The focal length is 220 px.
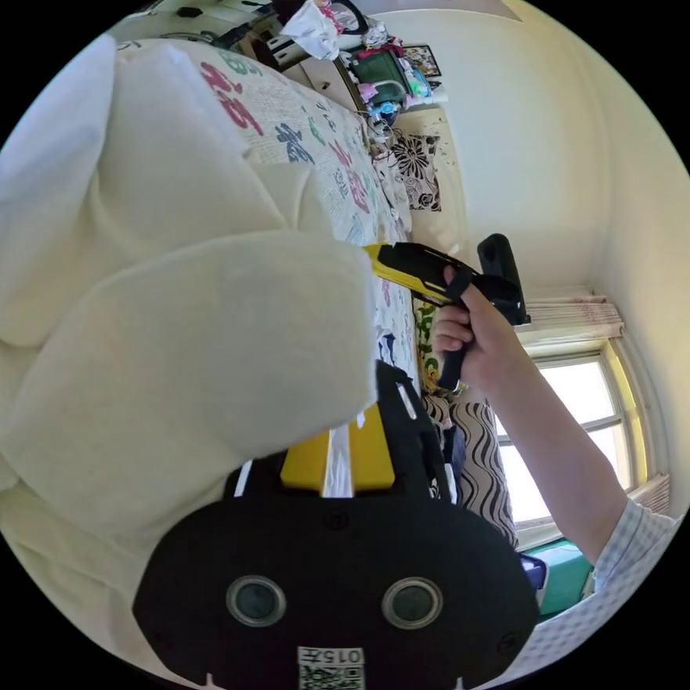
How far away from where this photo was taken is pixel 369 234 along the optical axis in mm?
823

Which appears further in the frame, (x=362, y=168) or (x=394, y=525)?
(x=362, y=168)

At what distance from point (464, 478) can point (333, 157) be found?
225.2cm

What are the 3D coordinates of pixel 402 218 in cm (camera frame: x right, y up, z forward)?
(53.4, 115.6, 178.2)

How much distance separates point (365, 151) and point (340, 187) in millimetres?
934

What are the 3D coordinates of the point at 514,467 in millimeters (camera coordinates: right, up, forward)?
(1917, -1375, 1785)

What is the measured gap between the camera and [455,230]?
242.9 centimetres

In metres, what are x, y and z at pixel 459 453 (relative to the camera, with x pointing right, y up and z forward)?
(0.859, -0.806, 1.396)

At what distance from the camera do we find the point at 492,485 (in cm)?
138.0

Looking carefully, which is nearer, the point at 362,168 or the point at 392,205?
the point at 362,168

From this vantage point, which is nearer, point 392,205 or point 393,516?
point 393,516

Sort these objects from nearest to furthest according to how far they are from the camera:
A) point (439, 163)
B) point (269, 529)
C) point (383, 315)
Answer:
point (269, 529)
point (383, 315)
point (439, 163)

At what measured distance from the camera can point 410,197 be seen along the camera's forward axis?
1.93 metres

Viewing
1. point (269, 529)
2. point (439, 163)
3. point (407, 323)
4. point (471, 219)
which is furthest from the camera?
point (471, 219)

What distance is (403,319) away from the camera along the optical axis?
134.0 cm

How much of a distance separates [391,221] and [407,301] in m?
0.64

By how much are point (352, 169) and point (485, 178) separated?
2411 millimetres

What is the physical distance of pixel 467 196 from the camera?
2.14m

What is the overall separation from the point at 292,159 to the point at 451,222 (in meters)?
2.74

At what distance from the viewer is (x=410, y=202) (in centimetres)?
199.5

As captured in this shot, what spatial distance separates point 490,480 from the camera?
4.620 ft

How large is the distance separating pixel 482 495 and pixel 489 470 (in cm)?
23.3

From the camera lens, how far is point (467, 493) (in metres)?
1.40
